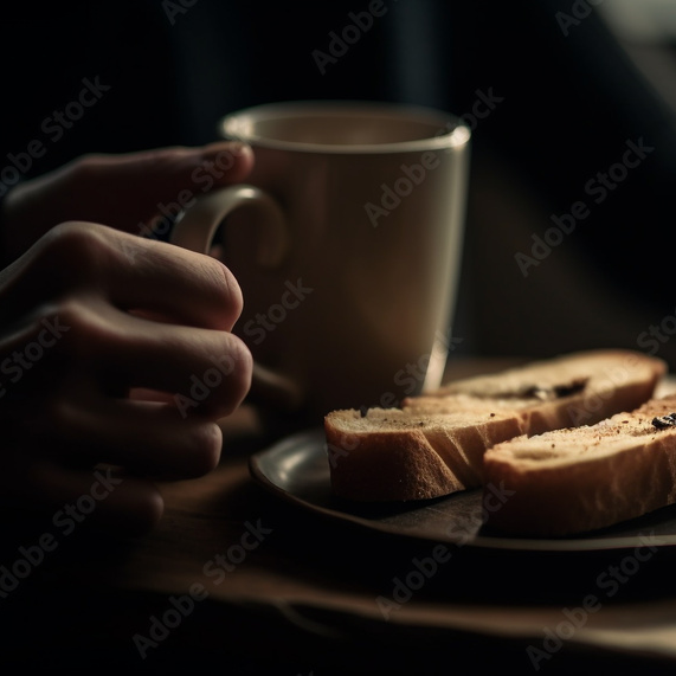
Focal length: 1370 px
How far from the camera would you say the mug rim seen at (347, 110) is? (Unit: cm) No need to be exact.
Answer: Depth: 53 cm.
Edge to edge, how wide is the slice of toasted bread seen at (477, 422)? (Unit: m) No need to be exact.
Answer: I'd put it at 0.03 m.
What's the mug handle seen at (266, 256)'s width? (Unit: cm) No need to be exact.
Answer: Roughly 4 cm.
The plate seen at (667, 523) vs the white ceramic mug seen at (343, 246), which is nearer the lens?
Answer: The nearer one is the plate.
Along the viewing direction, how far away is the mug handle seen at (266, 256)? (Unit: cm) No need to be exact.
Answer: 47 cm.
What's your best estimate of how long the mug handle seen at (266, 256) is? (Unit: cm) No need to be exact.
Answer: I'd guess 8 cm.
